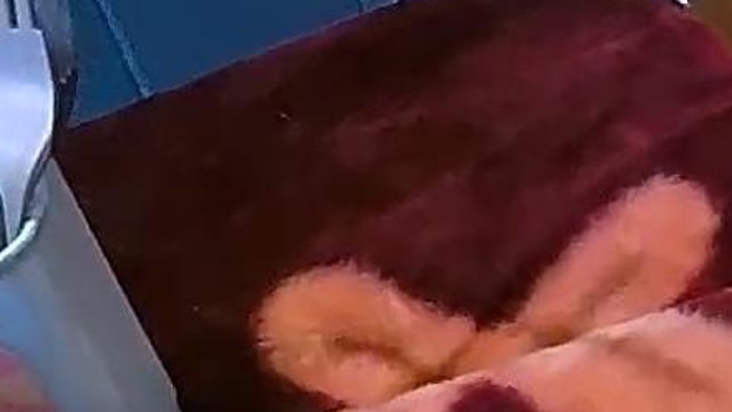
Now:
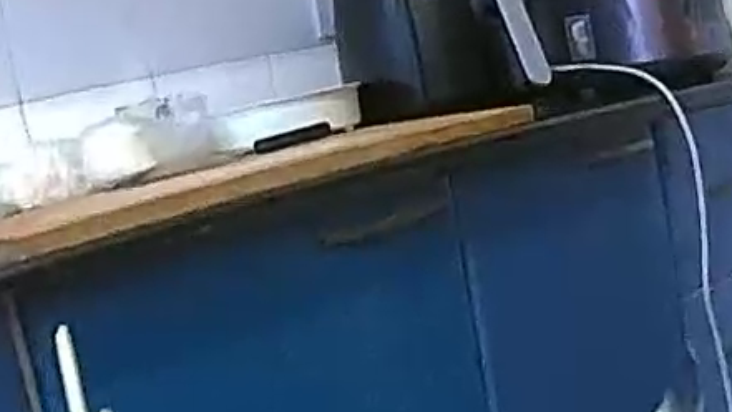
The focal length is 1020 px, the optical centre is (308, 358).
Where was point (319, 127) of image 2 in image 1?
out of view
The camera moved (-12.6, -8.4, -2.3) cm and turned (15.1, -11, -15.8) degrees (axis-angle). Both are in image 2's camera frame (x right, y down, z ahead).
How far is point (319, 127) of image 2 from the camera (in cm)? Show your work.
Same point in image 1: out of view, so can't triangulate
Estimated depth ≈ 119.7 cm
